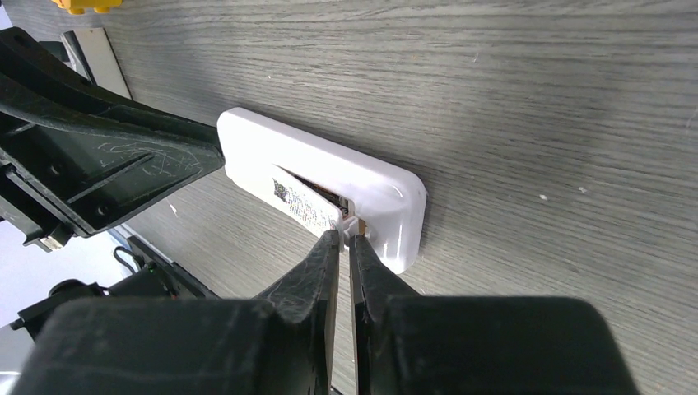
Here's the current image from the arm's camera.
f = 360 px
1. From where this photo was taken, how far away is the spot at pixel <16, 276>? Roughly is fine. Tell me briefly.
The spot at pixel <16, 276> is at a depth of 0.62 m.
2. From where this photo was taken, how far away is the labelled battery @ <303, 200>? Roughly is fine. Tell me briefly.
The labelled battery @ <303, 200> is at a depth of 0.17 m.
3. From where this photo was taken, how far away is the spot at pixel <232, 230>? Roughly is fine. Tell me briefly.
The spot at pixel <232, 230> is at a depth of 0.29 m.
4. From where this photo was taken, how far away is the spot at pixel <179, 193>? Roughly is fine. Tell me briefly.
The spot at pixel <179, 193> is at a depth of 0.34 m.
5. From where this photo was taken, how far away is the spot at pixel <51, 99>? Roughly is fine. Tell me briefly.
The spot at pixel <51, 99> is at a depth of 0.19 m.
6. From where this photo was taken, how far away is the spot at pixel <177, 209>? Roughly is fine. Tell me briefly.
The spot at pixel <177, 209> is at a depth of 0.36 m.
